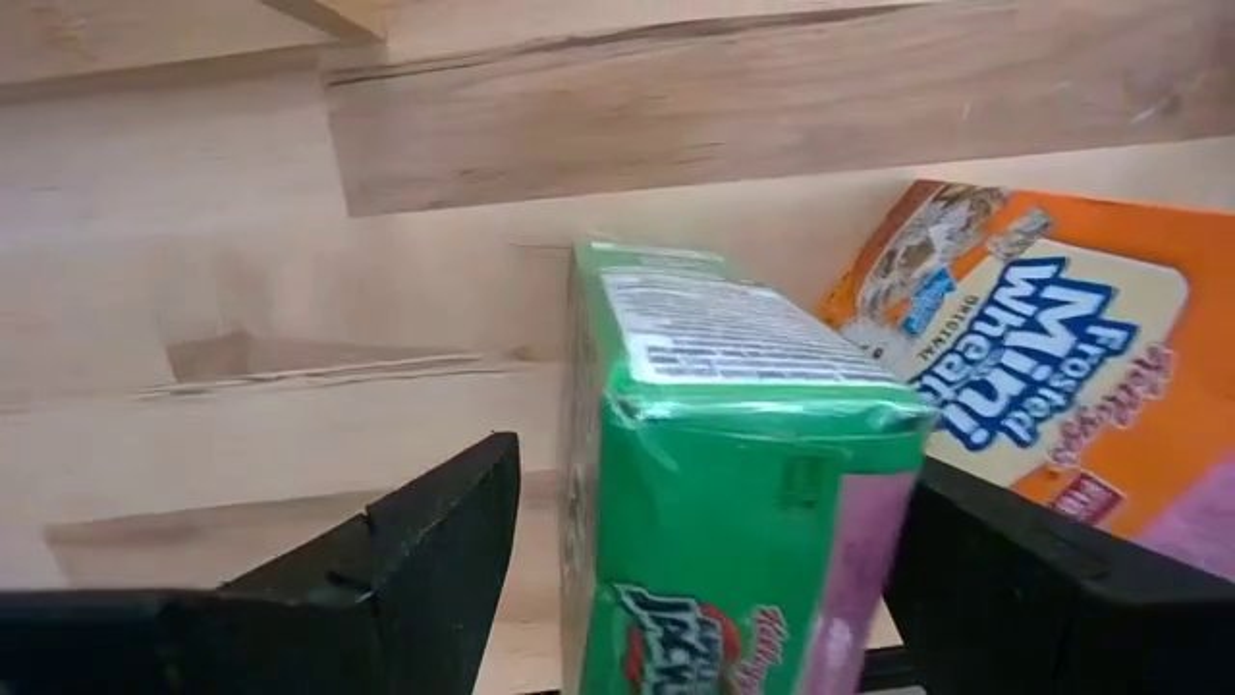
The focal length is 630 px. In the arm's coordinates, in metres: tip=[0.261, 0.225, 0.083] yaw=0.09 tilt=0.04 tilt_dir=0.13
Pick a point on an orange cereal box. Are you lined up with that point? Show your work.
Orange cereal box: at (1035, 302)
Going straight down, the gripper lands at: (688, 454)
Gap right in the picture ≈ 0.071 m
Gap up in the picture ≈ 0.021 m
Picture right, in the arm's axes = (cos(yaw), sin(yaw)) = (cos(0.09), sin(0.09)) = (0.996, 0.090)
Picture up, in the arm's axes = (-sin(yaw), cos(yaw)) = (-0.090, 0.996)
Move = gap right × picture right + gap up × picture up = 0.071 × (0.996, 0.090) + 0.021 × (-0.090, 0.996) = (0.069, 0.027) m
Goal = tip + move = (0.261, 0.225) + (0.069, 0.027) = (0.330, 0.252) m
Length of the move = √(0.069² + 0.027²) = 0.074 m
Lined up (within 0.02 m)? 0.074 ≥ 0.02, so no
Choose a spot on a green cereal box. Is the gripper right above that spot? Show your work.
Green cereal box: at (743, 441)
Going straight down, the gripper lands at: (688, 454)
Gap right in the picture ≈ 0.001 m
Gap up in the picture ≈ 0.022 m
Picture right, in the arm's axes = (cos(yaw), sin(yaw)) = (cos(0.09), sin(0.09)) = (0.996, 0.090)
Picture up, in the arm's axes = (-sin(yaw), cos(yaw)) = (-0.090, 0.996)
Move = gap right × picture right + gap up × picture up = 0.001 × (0.996, 0.090) + 0.022 × (-0.090, 0.996) = (-0.001, 0.022) m
Goal = tip + move = (0.261, 0.225) + (-0.001, 0.022) = (0.260, 0.247) m
Length of the move = √((-0.001)² + 0.022²) = 0.022 m
Lined up (within 0.02 m)? 0.022 ≥ 0.02, so no
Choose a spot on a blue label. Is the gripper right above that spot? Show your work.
Blue label: at (1035, 344)
Going straight down, the gripper lands at: (688, 454)
Gap right in the picture ≈ 0.068 m
Gap up in the picture ≈ 0.015 m
Picture right, in the arm's axes = (cos(yaw), sin(yaw)) = (cos(0.09), sin(0.09)) = (0.996, 0.090)
Picture up, in the arm's axes = (-sin(yaw), cos(yaw)) = (-0.090, 0.996)
Move = gap right × picture right + gap up × picture up = 0.068 × (0.996, 0.090) + 0.015 × (-0.090, 0.996) = (0.066, 0.021) m
Goal = tip + move = (0.261, 0.225) + (0.066, 0.021) = (0.327, 0.246) m
Length of the move = √(0.066² + 0.021²) = 0.069 m
Lined up (within 0.02 m)? 0.069 ≥ 0.02, so no
